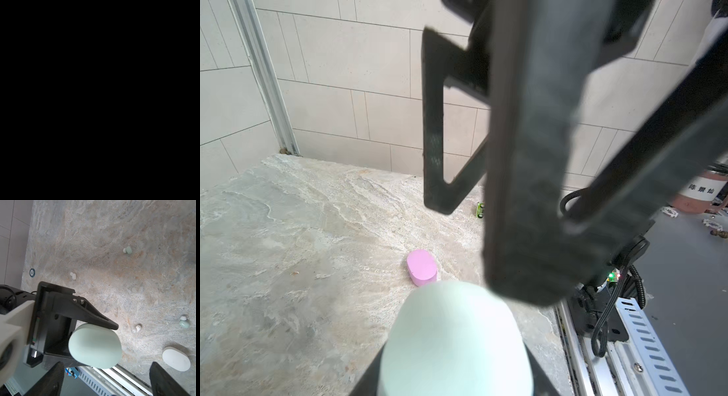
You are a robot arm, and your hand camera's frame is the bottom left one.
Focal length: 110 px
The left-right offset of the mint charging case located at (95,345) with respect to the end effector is 8 millimetres to the left.
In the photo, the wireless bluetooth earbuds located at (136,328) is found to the right of the gripper.
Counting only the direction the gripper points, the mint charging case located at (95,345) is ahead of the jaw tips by 24 millimetres.
